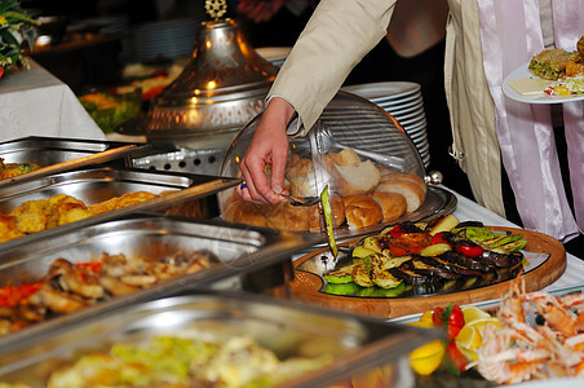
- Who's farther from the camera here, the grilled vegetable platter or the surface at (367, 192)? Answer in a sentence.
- The surface at (367, 192) is further.
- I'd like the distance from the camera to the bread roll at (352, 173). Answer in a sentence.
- The depth is 8ft.
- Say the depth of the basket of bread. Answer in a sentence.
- That's 8ft.
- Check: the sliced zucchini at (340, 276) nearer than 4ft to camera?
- No.
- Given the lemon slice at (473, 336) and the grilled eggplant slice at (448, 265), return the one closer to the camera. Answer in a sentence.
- The closer one is the lemon slice.
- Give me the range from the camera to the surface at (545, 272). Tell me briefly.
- 6ft.
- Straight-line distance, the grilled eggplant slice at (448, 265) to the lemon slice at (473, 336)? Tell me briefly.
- Roughly 1ft in a straight line.
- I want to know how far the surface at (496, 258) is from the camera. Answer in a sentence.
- It's roughly 7ft from the lens.
